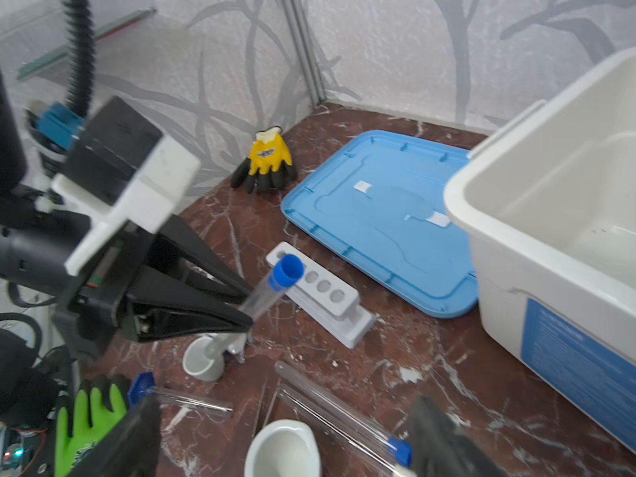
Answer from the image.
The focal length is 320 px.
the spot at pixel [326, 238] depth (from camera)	0.50m
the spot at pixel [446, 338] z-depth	0.36m
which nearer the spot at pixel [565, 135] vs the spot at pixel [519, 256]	the spot at pixel [519, 256]
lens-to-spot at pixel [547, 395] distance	0.31m
